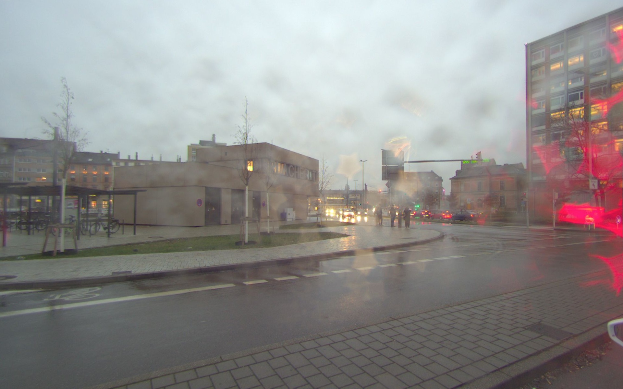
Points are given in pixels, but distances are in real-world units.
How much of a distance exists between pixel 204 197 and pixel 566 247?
28.0 metres

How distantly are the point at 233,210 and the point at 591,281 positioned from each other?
28031 millimetres

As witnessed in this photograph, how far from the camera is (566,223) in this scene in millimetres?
24821

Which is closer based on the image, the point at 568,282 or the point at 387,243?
the point at 387,243

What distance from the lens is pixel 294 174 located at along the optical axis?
36.9 metres

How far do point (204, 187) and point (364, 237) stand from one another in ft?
45.5

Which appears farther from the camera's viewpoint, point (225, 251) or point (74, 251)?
point (74, 251)

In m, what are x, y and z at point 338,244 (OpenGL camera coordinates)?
(0.89, -1.64, -11.51)

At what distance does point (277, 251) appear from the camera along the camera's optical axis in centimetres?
989

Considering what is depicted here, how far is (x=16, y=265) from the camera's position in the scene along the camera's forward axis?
7.99m

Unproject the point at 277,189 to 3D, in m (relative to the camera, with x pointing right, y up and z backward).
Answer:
(-3.78, 0.76, -33.58)

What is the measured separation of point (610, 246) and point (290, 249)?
25.7 m

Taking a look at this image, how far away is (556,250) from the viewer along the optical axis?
25095 millimetres

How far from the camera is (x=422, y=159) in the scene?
26515 mm

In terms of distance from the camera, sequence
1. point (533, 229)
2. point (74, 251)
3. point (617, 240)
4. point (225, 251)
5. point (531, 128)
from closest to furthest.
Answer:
point (225, 251) < point (74, 251) < point (617, 240) < point (533, 229) < point (531, 128)

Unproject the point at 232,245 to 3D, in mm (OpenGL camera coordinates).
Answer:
(-2999, -1726, -11712)

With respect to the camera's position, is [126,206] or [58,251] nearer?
[58,251]

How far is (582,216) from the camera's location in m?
24.2

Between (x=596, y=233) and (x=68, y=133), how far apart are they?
32.4 meters

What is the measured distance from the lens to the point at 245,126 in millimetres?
13458

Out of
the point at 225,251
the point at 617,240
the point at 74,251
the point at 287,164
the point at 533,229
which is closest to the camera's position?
the point at 225,251

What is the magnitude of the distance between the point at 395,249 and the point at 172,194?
1853 cm

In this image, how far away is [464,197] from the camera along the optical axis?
2314 inches
